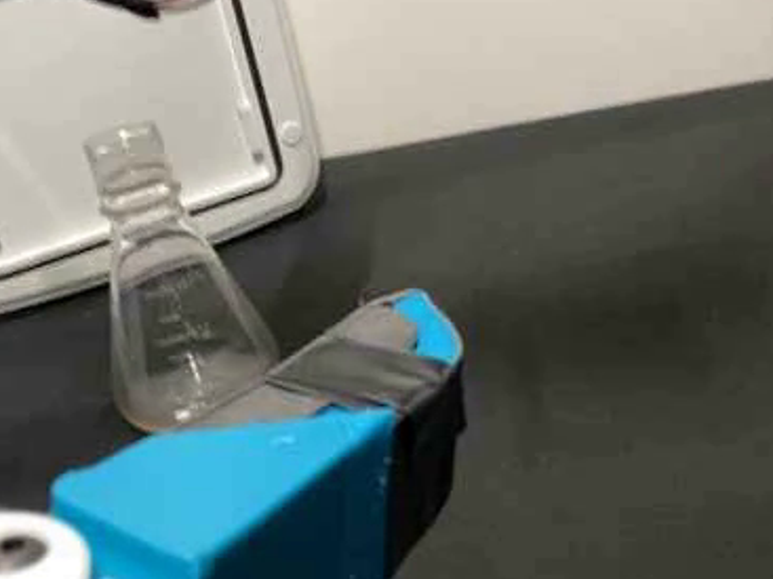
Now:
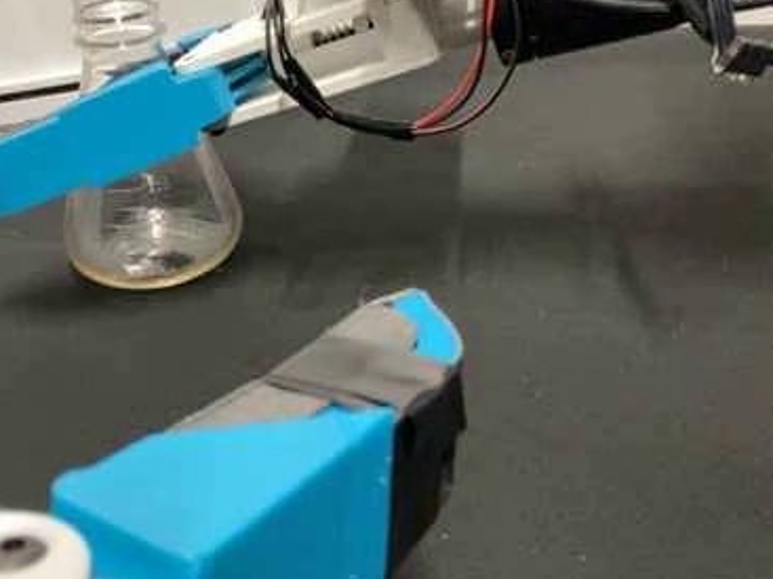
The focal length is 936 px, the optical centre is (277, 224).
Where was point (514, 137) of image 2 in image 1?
[507, 228]
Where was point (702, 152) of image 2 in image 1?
[682, 216]
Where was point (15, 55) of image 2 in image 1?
[37, 227]
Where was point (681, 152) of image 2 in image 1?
[663, 219]
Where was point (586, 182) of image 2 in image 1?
[578, 260]
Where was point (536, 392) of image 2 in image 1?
[556, 468]
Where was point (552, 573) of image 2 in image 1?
out of view
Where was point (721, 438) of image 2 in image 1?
[732, 485]
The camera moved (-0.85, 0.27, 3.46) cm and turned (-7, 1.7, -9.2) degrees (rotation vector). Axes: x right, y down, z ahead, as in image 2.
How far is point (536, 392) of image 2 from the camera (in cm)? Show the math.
In image 1: (556, 468)
Lens distortion: small
Without the rotation = (556, 468) rotated by (7, -1.7, 9.2) degrees = (487, 386)
Shift in x = 487 − 536 = -49 px
Pixels from centre = 487 − 277 = 210 px
Depth = (focal length × move right − pixels from centre × move ahead) ÷ shift = (936 × (-0.85) − 210 × 3.46) ÷ (-49) = (-795.6 − 726.6) ÷ (-49) = -1522.2 ÷ (-49) = 31.1 cm
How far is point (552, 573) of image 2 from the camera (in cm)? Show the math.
In image 1: out of view, so can't triangulate
Depth ≈ 25.1 cm
